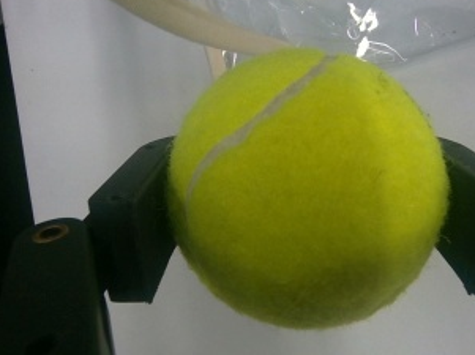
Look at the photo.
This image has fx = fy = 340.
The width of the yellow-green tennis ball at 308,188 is 6.5 cm.
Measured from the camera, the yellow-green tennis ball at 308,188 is 6.9 cm away.
